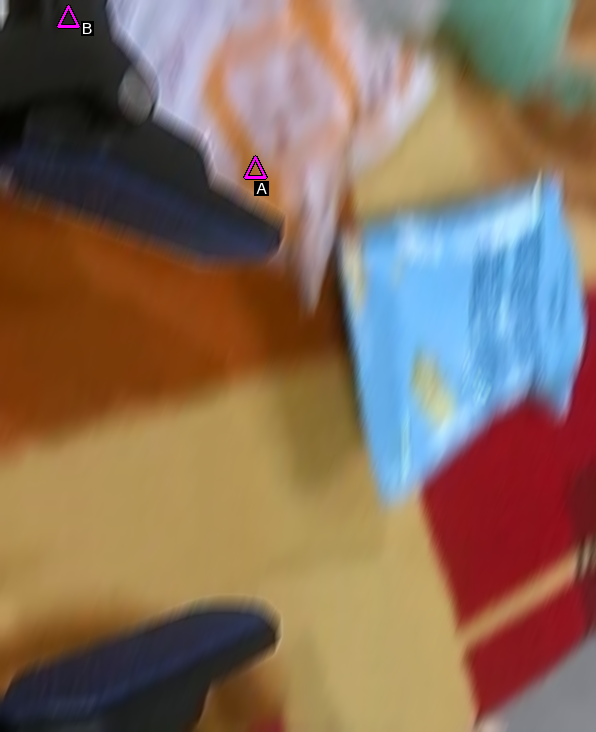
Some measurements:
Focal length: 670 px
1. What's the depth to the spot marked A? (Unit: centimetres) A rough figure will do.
17
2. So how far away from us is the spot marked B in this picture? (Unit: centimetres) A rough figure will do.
8
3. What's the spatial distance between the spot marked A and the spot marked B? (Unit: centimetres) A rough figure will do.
10
